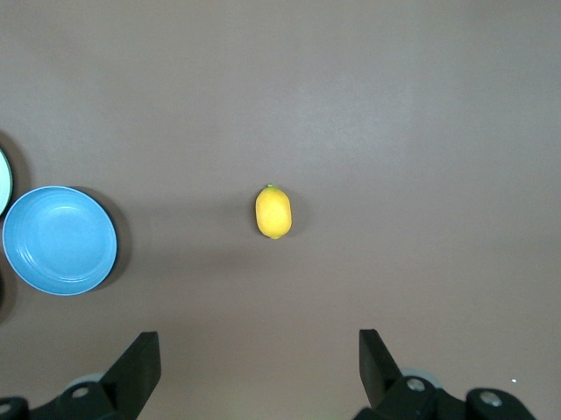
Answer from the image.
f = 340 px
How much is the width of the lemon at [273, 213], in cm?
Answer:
5.6
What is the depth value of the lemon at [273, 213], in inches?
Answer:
21.7
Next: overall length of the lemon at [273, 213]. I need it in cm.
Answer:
9.1
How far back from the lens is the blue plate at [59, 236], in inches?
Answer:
24.0
